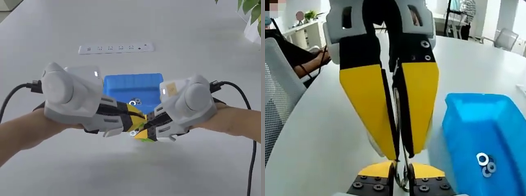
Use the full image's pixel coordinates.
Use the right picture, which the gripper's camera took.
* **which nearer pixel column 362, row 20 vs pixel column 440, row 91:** pixel column 362, row 20
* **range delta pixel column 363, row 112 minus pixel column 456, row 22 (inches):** -64.9
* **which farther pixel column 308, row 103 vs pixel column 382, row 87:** pixel column 308, row 103
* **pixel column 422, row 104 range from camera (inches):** 2.6
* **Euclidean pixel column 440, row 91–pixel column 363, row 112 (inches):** 8.8
